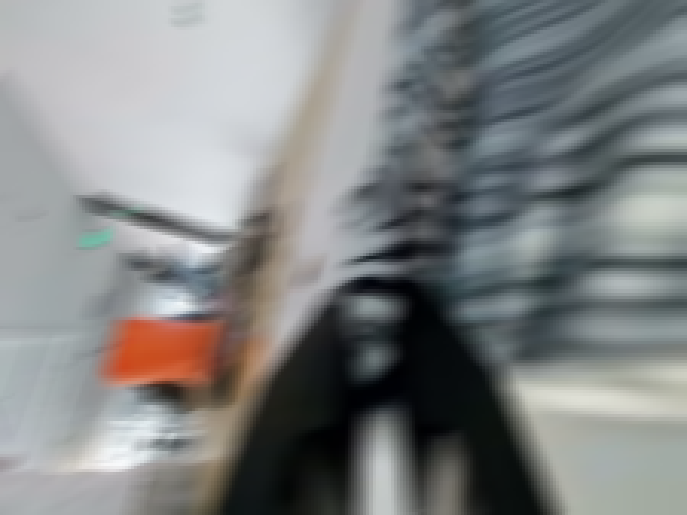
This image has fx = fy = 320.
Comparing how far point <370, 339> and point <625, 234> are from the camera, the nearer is point <370, 339>.
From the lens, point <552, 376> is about 5.1 inches away.
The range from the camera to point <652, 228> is 4.6 inches.
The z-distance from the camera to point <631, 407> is 4.6 inches.
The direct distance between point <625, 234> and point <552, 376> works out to 2.4 inches.
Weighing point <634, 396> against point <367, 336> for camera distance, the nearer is point <367, 336>.
